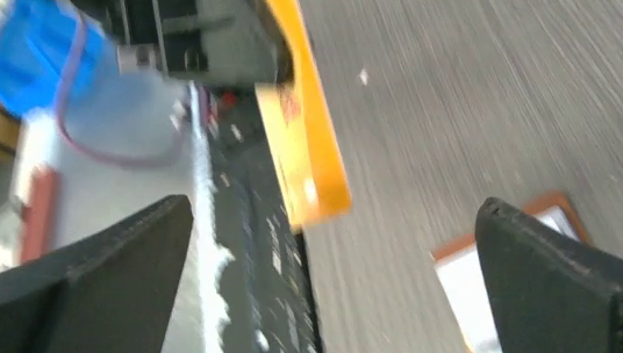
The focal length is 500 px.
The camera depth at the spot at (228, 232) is 527 millimetres.
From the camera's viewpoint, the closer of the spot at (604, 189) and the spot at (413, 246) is the spot at (604, 189).
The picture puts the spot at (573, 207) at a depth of 327 millimetres.
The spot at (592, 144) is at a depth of 330 millimetres.
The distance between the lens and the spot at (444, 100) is 415 millimetres.
